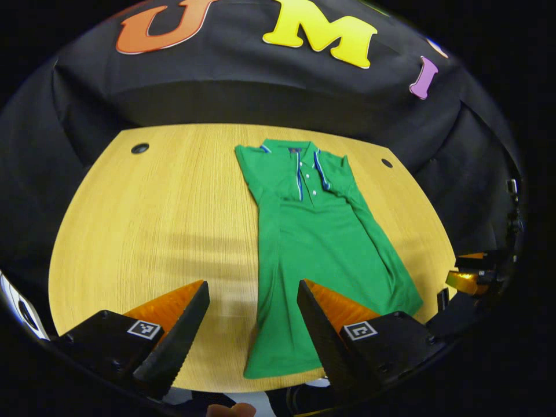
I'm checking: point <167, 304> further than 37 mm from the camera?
yes
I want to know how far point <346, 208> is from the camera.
That's 411 mm.
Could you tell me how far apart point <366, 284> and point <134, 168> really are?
The distance is about 622 mm.
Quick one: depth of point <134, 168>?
Maybe 364 mm.
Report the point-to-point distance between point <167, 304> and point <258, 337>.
Around 202 mm, point to point.
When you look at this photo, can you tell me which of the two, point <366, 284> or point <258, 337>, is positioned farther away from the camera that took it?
Point <366, 284>, it's more distant.
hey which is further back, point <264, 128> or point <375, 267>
Point <264, 128>.
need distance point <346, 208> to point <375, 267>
Around 165 mm.
